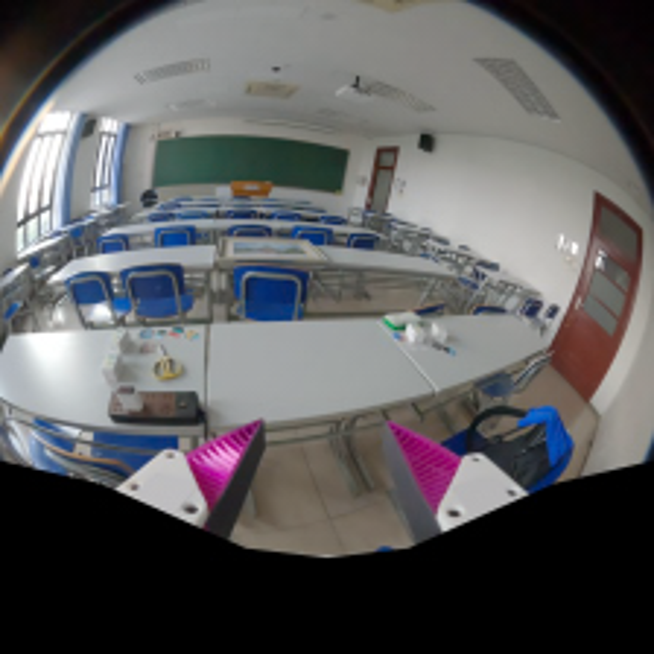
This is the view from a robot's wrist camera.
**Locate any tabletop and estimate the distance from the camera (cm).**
x=293, y=366, 67.4cm

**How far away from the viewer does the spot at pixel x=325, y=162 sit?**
About 644.7cm.

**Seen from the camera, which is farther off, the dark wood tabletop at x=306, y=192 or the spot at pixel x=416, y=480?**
I can't spot any dark wood tabletop.

